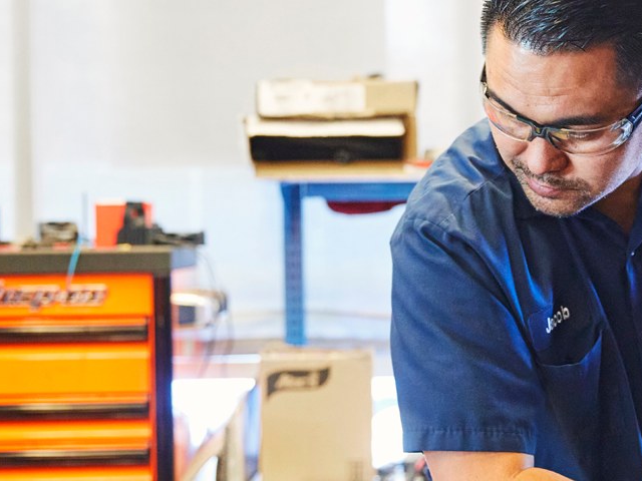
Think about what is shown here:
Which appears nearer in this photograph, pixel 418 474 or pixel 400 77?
pixel 418 474

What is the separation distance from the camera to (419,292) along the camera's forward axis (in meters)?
0.97

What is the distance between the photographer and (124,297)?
1.91 meters

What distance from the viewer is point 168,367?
1905 mm

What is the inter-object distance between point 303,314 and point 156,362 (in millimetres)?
836

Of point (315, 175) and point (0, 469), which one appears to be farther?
point (315, 175)

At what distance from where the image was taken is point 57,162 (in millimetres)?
3321

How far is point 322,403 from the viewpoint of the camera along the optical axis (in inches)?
82.3

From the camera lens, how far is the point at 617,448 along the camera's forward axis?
1.05m

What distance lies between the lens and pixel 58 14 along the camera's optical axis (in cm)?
330

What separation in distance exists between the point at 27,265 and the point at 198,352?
1.83 ft

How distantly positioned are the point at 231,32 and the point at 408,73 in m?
0.63

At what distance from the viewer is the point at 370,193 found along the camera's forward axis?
99.9 inches

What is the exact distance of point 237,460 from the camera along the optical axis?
6.70 feet

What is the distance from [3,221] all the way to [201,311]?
1374mm

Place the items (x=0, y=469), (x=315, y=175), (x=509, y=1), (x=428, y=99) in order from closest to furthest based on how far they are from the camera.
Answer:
(x=509, y=1), (x=0, y=469), (x=315, y=175), (x=428, y=99)

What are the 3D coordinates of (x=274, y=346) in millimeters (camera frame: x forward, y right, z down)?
(2397, -118, 271)

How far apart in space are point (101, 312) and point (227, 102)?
1489mm

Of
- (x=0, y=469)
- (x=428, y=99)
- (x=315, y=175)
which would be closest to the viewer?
(x=0, y=469)

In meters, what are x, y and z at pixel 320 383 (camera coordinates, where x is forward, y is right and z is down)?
(2.09, 0.00, 0.32)

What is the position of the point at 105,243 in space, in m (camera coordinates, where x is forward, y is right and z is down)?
(2.28, -0.51, 0.01)

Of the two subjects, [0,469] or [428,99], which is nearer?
[0,469]

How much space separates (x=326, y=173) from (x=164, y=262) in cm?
66
